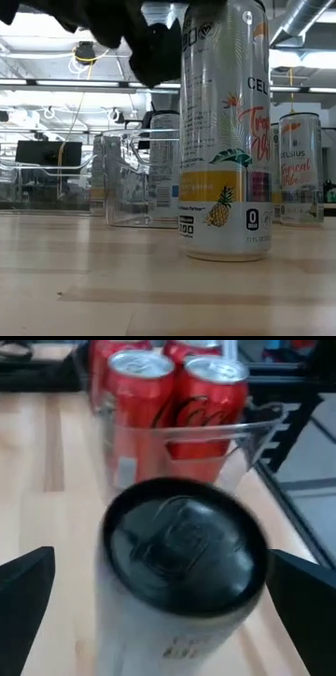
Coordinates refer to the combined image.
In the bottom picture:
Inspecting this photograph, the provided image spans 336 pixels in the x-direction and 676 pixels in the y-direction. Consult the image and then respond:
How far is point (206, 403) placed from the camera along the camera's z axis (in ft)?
0.884

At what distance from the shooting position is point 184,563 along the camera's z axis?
98 millimetres

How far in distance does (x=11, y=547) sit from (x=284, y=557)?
23.3 centimetres

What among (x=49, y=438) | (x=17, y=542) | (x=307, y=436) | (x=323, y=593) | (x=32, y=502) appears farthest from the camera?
(x=307, y=436)

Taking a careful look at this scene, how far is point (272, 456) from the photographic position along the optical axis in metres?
0.684

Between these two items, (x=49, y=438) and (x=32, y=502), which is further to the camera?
(x=49, y=438)

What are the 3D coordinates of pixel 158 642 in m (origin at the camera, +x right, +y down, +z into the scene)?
(-0.003, 0.044, 0.097)

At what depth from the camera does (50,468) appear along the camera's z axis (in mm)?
330

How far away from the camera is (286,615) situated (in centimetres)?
9.8

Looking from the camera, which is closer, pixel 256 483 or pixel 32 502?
pixel 32 502

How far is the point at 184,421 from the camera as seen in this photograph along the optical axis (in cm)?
28.2

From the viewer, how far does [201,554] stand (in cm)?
10.1

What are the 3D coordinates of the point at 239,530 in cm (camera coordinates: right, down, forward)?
(2.5, 0.8, 10.9)

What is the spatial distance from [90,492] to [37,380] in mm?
232

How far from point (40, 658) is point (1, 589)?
16.5 cm

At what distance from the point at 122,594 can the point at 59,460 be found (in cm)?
28.6

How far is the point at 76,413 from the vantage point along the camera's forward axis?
1.358 ft
